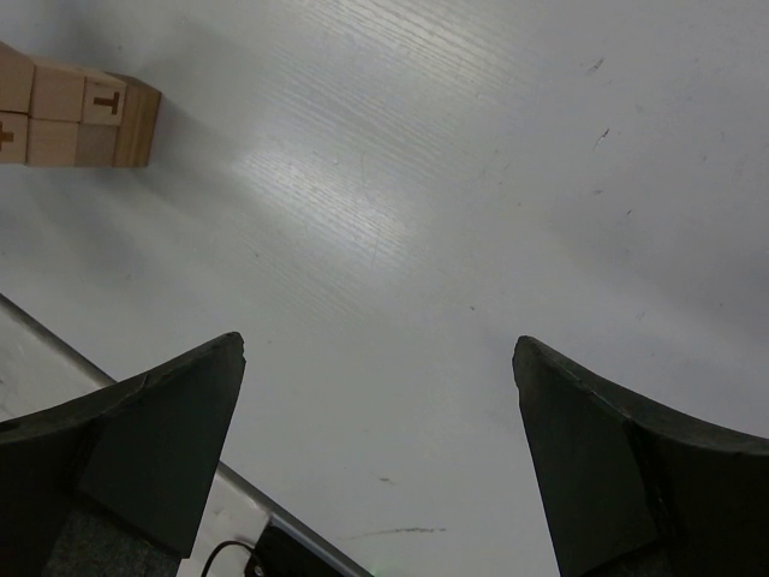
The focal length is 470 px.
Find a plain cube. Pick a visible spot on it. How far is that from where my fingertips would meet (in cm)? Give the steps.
Where the fingertips would meet: pixel (377, 345), depth: about 14.9 cm
Plain cube: pixel (52, 138), depth: about 28.6 cm
Forward = object depth - fingertip depth = 28.6 - 14.9 = 13.7 cm
Right of the fingertips: about -20.4 cm
Down from the fingertips: about -10.9 cm
Total distance = sqrt(forward^2 + right^2 + down^2) = sqrt(13.7^2 + (-20.4)^2 + (-10.9)^2) = 26.9 cm
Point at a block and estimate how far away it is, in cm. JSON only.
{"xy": [17, 155], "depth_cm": 27.5}
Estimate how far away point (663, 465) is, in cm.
6.5
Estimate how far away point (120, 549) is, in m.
0.09
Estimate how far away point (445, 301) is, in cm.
30.5
